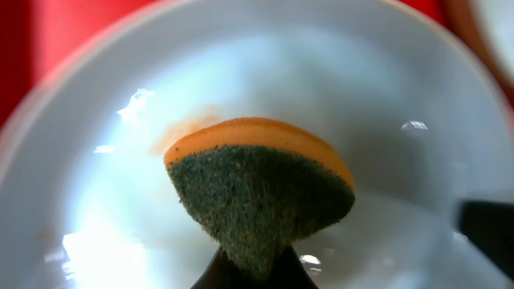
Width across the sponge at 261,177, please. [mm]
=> My estimate is 50 millimeters.
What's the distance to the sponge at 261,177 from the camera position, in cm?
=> I'd estimate 7.4 centimeters.
